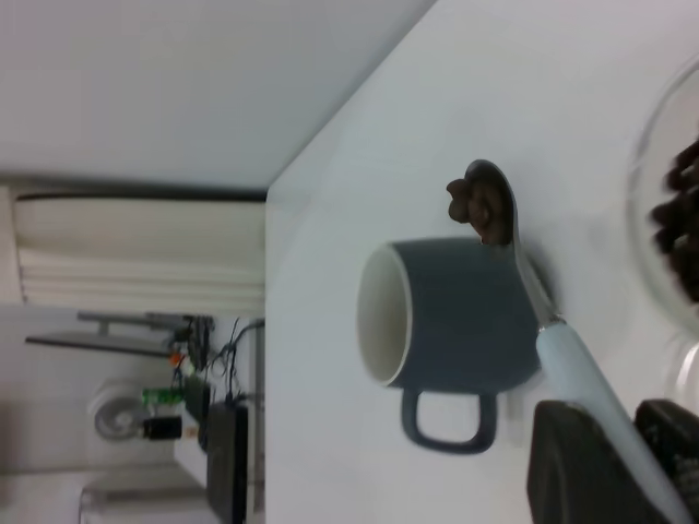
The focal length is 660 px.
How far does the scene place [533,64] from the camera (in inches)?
15.23

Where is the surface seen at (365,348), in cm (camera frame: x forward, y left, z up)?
(38.9, -1.3, -4.8)

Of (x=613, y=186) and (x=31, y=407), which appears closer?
(x=613, y=186)

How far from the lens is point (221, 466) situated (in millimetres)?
1474

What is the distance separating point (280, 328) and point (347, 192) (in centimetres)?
28.7

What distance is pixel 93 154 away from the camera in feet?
2.81

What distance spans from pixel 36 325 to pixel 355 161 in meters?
2.52

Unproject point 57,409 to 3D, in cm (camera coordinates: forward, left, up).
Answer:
(284.0, 121.3, -60.2)

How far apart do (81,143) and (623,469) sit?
82.7 centimetres

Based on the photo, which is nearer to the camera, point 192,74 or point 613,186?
point 613,186

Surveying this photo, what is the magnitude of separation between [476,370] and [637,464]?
23.7 centimetres

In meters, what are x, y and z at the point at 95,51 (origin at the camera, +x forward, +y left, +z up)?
(0.609, 0.225, 0.197)

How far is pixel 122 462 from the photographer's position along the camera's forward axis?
2926 millimetres

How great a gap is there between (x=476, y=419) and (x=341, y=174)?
0.33m

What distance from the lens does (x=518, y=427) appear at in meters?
0.39

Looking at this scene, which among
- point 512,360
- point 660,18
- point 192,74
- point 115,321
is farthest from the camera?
point 115,321

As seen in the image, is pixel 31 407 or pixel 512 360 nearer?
pixel 512 360

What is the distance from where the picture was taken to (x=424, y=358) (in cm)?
33.3

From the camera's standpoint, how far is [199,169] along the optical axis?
2.967 ft

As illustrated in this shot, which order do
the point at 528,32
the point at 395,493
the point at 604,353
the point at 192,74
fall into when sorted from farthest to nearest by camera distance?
the point at 192,74
the point at 395,493
the point at 528,32
the point at 604,353

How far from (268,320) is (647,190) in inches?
30.53

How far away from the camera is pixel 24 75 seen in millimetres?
654

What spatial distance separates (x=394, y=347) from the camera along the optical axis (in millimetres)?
387
